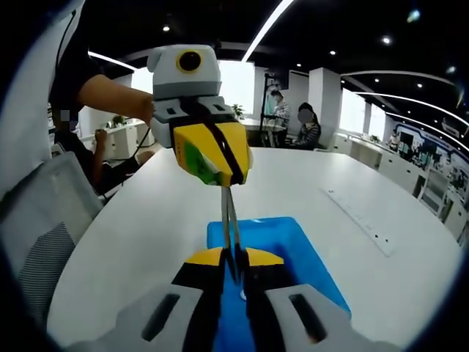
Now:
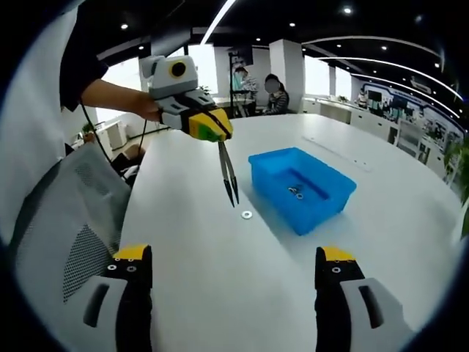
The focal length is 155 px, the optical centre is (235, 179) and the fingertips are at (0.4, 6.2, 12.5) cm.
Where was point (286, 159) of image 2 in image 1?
[276, 231]
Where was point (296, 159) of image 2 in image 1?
[288, 234]
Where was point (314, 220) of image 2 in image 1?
out of view
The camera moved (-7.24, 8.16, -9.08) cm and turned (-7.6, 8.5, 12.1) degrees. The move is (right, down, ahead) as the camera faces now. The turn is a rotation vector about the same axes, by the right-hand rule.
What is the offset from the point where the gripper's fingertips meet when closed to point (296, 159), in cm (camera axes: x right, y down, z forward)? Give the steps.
In image 1: (288, 234)
Lens distortion: too large to triangulate
Depth ≈ 31.6 cm
Right of the camera ≈ 13.3 cm
Down from the camera ≈ -4.2 cm
Offset = (right, down, depth) − fingertips = (13.3, -4.2, 31.6) − (0.4, 6.2, 12.5) = (12.9, -10.4, 19.1) cm
Between the fingers? no
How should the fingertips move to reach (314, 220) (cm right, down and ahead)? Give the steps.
In image 1: out of view, so can't triangulate
Depth ≈ 17.4 cm
Right of the camera ≈ 10.0 cm
Down from the camera ≈ 5.2 cm
Offset = (right, down, depth) − fingertips = (10.0, 5.2, 17.4) − (0.4, 6.2, 12.5) = (9.6, -1.0, 4.9) cm
Between the fingers? no
